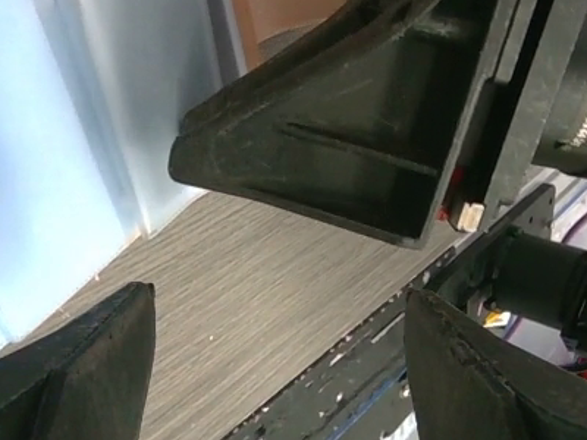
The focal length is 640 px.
camera proximity the spot at pixel (347, 203) vs the spot at pixel (220, 59):
the spot at pixel (347, 203)
the spot at pixel (115, 276) compared to the spot at pixel (314, 409), nearer:
the spot at pixel (115, 276)
the spot at pixel (512, 94) depth from viewpoint:
18 cm
the spot at pixel (531, 292) depth from viewpoint:
46 cm
camera range to the spot at pixel (430, 178):
18 cm
est. distance the spot at pixel (512, 94) to the spot at pixel (430, 178):
3 cm
